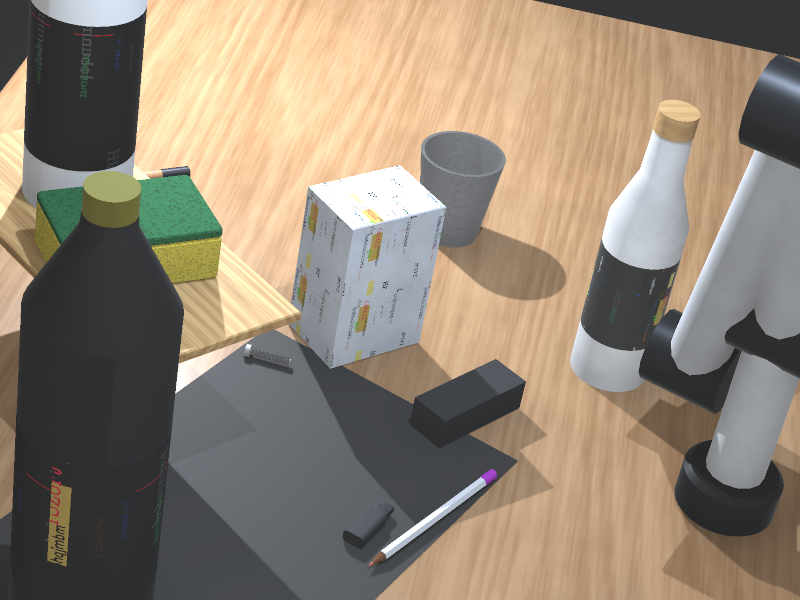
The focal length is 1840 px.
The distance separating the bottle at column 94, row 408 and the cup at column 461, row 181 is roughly 56 centimeters.
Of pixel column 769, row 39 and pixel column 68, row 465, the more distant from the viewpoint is pixel column 769, row 39.
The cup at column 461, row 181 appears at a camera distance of 148 centimeters.
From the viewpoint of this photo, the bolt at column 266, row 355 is 136 centimeters away.
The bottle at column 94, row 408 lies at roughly 99 centimeters from the camera.
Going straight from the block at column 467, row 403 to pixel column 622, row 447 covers 12 centimeters.
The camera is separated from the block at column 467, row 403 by 132 centimeters.
